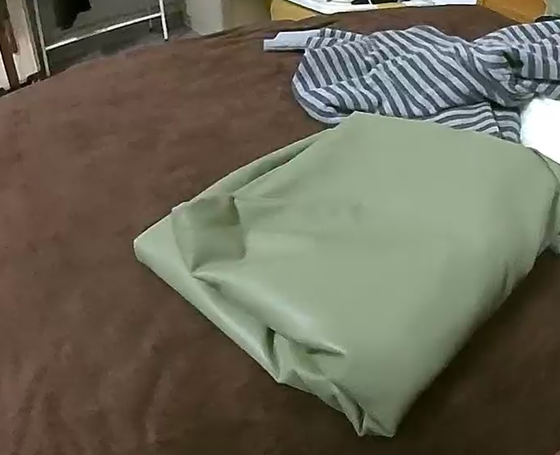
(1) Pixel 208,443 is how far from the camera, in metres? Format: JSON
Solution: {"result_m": 0.298}
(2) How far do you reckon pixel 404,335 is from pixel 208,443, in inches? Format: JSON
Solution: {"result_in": 5.5}
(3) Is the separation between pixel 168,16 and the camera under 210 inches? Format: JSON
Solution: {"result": true}
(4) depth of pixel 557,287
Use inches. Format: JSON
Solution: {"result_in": 15.4}
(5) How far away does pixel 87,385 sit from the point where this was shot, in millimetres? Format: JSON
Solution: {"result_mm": 340}
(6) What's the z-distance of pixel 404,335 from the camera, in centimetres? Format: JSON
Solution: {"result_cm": 29.1}
